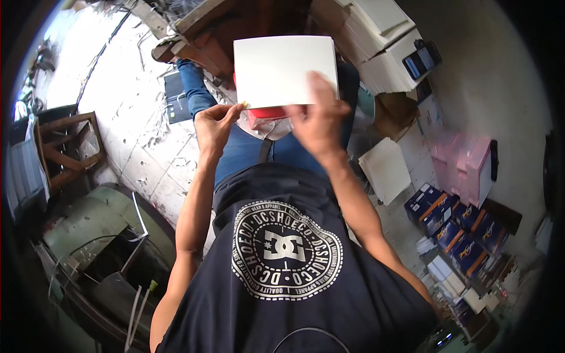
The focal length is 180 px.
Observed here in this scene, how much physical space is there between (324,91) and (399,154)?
57.2 centimetres

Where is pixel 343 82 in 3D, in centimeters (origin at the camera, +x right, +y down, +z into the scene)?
(18.3, -27.9, 46.5)

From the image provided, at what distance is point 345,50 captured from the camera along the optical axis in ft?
1.902

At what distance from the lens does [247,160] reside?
465 millimetres

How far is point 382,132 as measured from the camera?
3.318ft

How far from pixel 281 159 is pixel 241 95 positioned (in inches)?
7.58

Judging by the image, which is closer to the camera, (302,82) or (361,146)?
(302,82)

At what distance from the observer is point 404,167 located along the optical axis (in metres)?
0.676

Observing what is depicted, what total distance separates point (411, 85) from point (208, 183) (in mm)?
640

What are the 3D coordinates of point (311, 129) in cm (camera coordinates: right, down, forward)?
(4.9, -7.9, 29.8)

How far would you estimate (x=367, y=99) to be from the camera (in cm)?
75.2

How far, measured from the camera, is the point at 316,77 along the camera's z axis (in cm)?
28.5

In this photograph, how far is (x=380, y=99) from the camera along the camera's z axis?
95.3cm

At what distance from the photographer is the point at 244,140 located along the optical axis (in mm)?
499

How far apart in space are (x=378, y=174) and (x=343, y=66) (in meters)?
0.450

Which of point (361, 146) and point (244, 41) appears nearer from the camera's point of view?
point (244, 41)

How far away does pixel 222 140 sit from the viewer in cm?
32.3

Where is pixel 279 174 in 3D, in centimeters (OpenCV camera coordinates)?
(-0.6, -0.3, 41.7)

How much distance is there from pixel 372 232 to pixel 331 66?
37.6 cm

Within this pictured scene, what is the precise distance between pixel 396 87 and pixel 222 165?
648 mm
